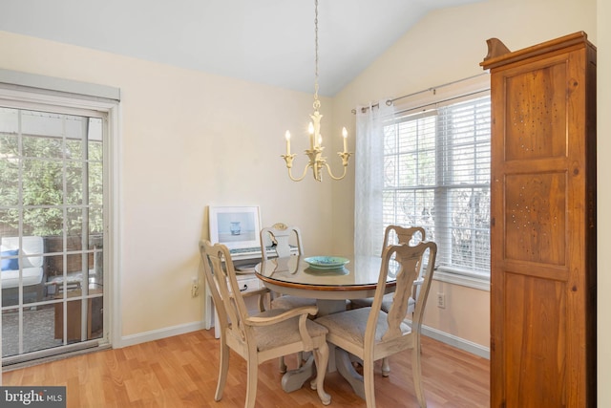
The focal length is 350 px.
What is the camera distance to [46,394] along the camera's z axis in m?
2.29

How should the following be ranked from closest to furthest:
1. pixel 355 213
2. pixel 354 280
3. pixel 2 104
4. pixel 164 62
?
pixel 354 280
pixel 2 104
pixel 164 62
pixel 355 213

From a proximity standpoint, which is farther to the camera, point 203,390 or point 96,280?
point 96,280

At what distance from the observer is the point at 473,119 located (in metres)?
2.86

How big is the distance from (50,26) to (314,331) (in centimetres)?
286

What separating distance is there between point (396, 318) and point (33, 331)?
9.15 feet

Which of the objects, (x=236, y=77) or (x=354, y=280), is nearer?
(x=354, y=280)

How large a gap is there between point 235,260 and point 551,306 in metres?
2.64

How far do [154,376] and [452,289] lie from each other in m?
2.46

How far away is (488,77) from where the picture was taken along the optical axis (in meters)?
2.70

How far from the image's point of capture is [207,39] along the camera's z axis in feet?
9.89

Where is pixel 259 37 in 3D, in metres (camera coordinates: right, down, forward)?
(-0.41, -1.47, 3.11)

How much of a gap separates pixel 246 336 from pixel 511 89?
1808mm

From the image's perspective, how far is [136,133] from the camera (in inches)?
120

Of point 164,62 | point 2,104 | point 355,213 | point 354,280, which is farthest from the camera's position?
point 355,213

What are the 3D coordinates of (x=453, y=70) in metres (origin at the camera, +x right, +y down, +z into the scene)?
(1.26, -1.14, 2.98)

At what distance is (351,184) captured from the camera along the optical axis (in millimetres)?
4016

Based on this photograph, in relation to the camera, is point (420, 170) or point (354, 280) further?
point (420, 170)

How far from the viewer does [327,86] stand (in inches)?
159

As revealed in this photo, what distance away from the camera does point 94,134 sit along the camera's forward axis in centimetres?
299

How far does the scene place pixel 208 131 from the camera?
3439 mm

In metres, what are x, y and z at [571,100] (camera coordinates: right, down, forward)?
(1.08, -0.42, 1.43)

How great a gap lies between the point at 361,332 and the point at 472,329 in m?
1.33
